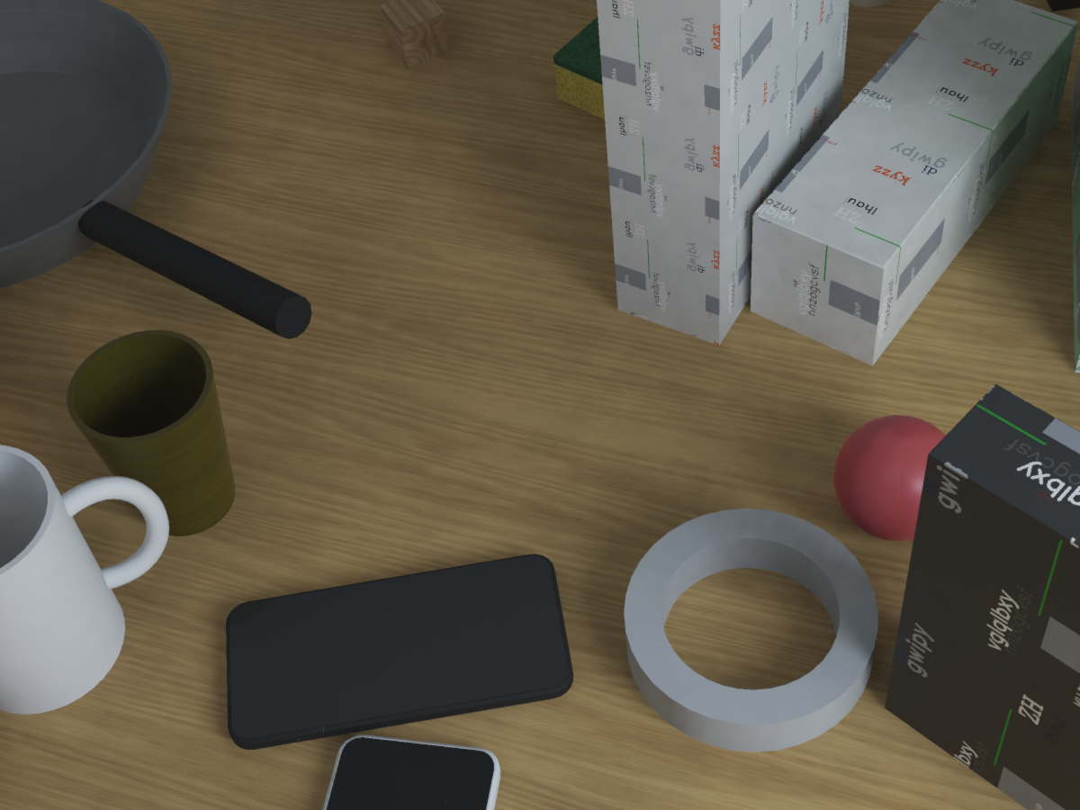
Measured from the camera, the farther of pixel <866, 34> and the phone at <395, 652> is pixel <866, 34>.
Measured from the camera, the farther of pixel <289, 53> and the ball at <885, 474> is pixel <289, 53>.
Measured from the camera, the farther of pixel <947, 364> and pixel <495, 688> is pixel <947, 364>.
